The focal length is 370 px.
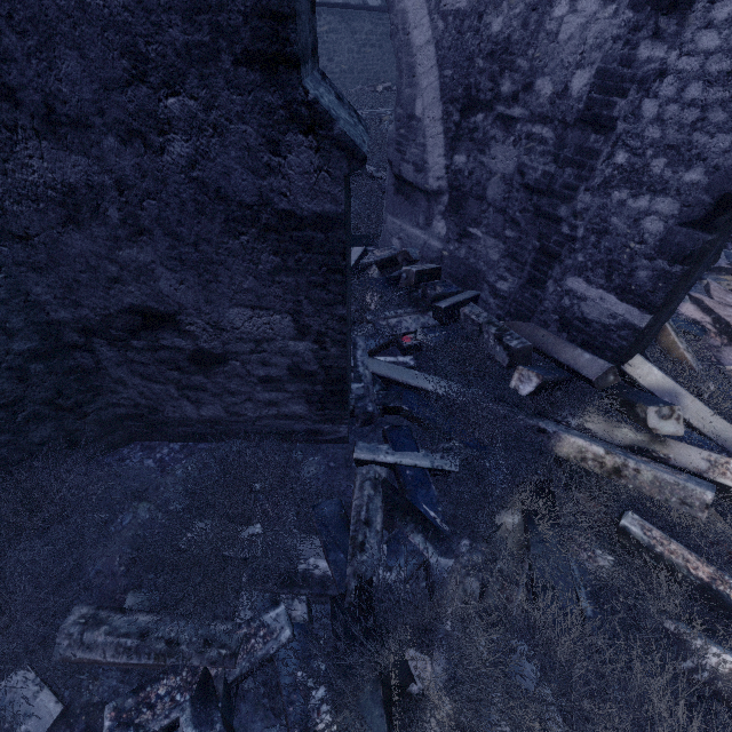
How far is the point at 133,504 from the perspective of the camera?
254cm

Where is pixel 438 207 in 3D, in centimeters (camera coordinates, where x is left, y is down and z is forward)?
(-83, -181, 418)

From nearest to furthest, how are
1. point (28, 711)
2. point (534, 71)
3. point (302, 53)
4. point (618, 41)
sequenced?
1. point (302, 53)
2. point (28, 711)
3. point (618, 41)
4. point (534, 71)

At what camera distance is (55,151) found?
151 cm

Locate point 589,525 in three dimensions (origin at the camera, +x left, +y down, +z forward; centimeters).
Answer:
(-154, 110, 253)

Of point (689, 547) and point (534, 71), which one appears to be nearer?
point (689, 547)

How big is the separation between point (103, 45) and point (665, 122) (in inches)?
120

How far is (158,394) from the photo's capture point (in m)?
2.57

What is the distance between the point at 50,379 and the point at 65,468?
26.3 inches

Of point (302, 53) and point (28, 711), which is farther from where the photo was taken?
point (28, 711)

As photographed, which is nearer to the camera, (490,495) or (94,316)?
(94,316)

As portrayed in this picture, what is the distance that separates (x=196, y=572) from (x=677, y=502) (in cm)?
296

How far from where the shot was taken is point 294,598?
197 cm

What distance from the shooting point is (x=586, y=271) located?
3.07 m

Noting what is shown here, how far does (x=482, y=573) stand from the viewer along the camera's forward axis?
221 cm

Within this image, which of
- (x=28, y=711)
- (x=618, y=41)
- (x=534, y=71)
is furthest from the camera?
(x=534, y=71)

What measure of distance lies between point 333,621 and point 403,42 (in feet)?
16.0

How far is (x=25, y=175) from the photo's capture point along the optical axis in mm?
1567

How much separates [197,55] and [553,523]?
121 inches

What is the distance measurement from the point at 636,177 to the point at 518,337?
4.48ft

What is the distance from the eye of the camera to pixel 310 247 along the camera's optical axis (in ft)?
6.04

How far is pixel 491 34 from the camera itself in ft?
9.72

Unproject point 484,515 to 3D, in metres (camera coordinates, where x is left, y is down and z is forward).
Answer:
(-0.83, 1.05, 2.57)
